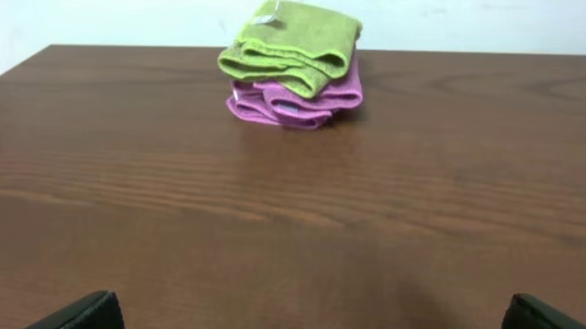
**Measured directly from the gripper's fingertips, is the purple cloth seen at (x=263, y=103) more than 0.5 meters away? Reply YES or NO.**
NO.

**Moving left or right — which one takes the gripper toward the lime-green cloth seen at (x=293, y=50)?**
Left.

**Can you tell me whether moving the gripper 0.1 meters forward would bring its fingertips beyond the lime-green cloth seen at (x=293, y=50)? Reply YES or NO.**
NO.

